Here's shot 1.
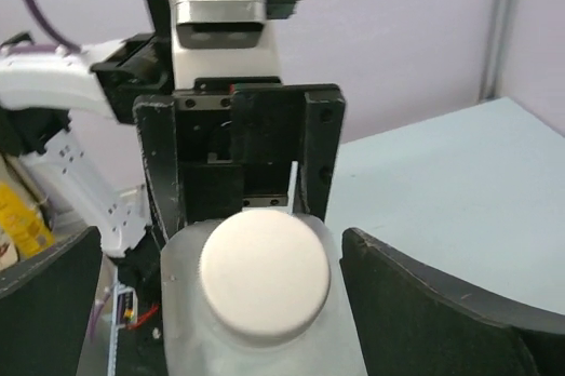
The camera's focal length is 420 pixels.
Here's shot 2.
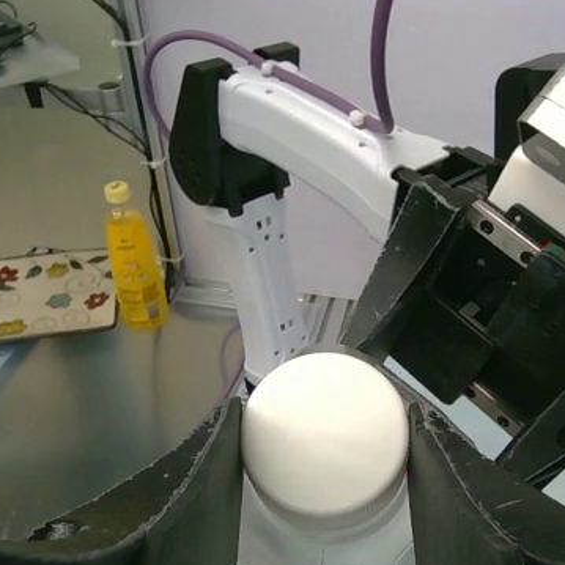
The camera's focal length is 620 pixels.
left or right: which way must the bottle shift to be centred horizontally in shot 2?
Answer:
right
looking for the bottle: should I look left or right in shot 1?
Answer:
left
